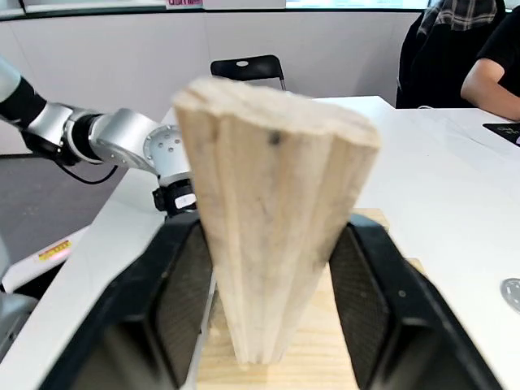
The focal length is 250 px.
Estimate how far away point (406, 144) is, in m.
0.569
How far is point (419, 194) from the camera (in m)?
0.424
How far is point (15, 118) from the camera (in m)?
0.307
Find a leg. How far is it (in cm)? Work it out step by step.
Location: (271, 236)
Opposite edges: (204, 228), (360, 190)
Size in the image = √((360 - 204)² + (228 - 190)²) = 161 px
True size ≈ 4.6 cm
Distance = focal length × true size / size in the image = 250 × 4.6 / 161 = 7.1 cm
